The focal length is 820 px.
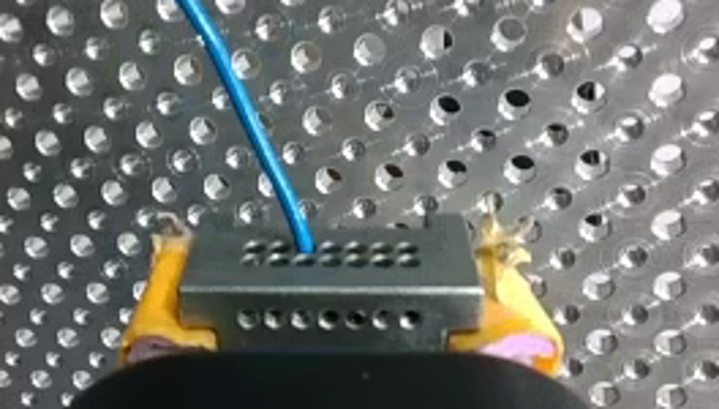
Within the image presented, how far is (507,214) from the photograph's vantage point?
0.245m

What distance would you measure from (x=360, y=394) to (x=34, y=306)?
0.842ft

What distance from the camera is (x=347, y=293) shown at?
0.114m

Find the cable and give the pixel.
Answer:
[216, 47]

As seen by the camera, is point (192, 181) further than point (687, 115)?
Yes

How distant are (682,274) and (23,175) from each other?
21.8 cm

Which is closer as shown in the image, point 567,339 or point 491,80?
point 491,80

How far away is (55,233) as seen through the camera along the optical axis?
0.291 meters

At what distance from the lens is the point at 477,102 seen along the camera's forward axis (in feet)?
0.772

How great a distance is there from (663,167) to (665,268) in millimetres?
31

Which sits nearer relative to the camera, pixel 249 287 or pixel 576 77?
pixel 249 287

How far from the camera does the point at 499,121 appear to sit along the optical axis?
9.29 inches

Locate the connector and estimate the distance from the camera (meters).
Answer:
[325,274], 0.117 meters

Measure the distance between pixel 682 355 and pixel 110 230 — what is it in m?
0.192

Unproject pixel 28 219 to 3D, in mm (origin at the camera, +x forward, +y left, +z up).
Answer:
(291, 119, -5)

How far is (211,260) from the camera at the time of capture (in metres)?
0.120

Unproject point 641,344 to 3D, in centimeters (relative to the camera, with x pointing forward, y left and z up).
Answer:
(25.4, -8.6, -4.3)

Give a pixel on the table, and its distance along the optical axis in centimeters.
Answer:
(706, 88), 21.9 centimeters

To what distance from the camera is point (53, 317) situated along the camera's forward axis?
1.008ft

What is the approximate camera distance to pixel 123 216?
282 mm
